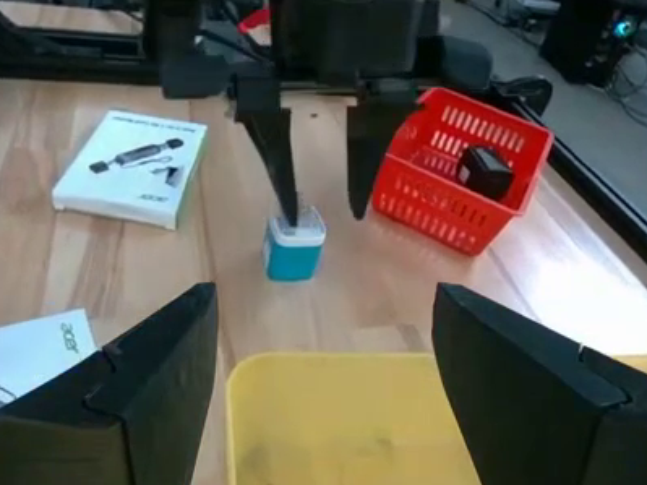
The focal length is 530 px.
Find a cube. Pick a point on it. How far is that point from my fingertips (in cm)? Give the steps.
Where the fingertips would meet: at (335, 310), depth ≈ 10.9 cm
Cube: at (294, 245), depth ≈ 32.0 cm
Forward = object depth - fingertip depth = 32.0 - 10.9 = 21.1 cm
Right of the fingertips ≈ -0.5 cm
Down from the fingertips ≈ -0.3 cm
Straight-line distance = √(forward² + right² + down²) = √(21.1² + (-0.5)² + (-0.3)²) = 21.1 cm
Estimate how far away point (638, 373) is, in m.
0.068
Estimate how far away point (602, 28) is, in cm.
284.8
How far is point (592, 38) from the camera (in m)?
2.913
